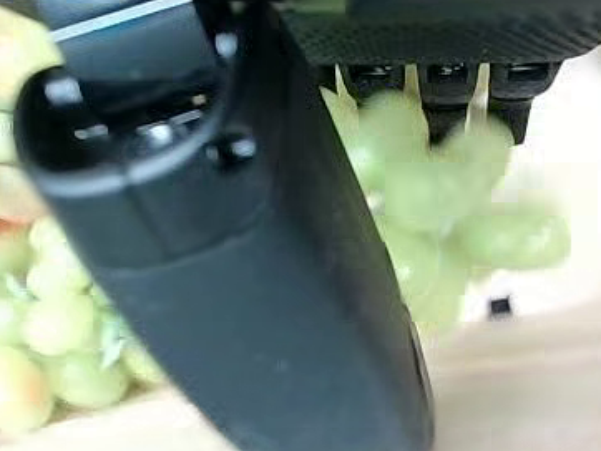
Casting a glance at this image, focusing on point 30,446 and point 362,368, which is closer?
point 362,368

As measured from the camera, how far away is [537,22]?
67 millimetres

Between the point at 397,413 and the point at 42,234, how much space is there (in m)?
0.17

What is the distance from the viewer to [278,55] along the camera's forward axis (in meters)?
0.06

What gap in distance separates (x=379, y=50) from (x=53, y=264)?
163 mm

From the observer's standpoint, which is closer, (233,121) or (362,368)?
(233,121)

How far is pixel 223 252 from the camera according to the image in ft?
0.21

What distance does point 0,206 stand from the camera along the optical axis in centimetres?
21.1

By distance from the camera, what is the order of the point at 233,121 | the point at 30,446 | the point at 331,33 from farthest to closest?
the point at 30,446
the point at 331,33
the point at 233,121

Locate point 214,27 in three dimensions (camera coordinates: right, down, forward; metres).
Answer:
(-0.010, -0.023, 0.060)

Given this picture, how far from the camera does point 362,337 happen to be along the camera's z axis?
79mm

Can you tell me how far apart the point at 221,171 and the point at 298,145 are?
0.01 m

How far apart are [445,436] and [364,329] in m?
0.05

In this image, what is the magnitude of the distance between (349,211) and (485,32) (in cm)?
3.5

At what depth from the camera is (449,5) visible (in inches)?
2.46

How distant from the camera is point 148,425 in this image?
0.17 metres

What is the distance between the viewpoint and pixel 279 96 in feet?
0.20

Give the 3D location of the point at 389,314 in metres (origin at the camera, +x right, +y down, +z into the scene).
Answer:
(0.015, 0.015, 0.085)

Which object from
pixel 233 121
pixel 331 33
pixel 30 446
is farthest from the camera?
pixel 30 446

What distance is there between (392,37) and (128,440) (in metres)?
0.14

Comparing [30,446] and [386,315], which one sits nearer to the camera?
[386,315]

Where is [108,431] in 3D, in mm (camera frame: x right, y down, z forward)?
(-61, 67, 179)

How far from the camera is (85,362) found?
20.8 centimetres
